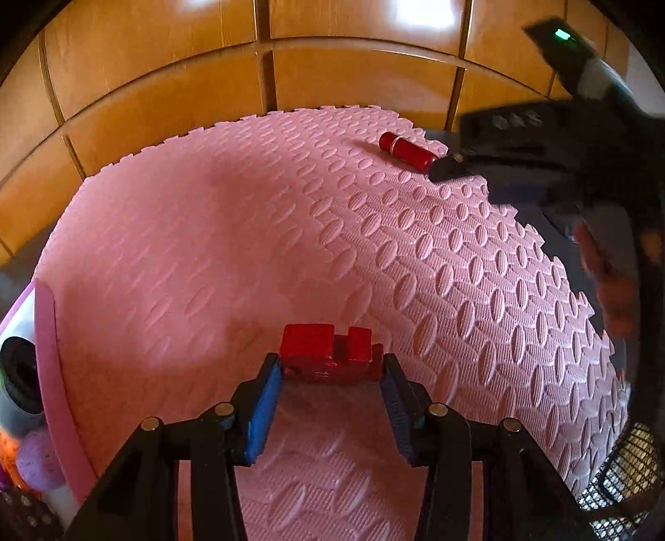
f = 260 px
From the camera's point of view, is the pink foam mat seen at (206, 250) or pixel (218, 156) farther away? Probably pixel (218, 156).
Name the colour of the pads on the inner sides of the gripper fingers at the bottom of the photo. Blue
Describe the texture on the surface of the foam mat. It has a raised pattern of small oval bumps.
distance from camera to the red cylindrical capsule seen at (405, 151)? Estimated at 24.9 cm.
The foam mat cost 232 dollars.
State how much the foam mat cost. 232 dollars
Give me the depth of the red notched wooden block seen at (328, 353). I'd say 9.4 cm.
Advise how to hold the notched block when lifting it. Grip it firmly by opposite sides
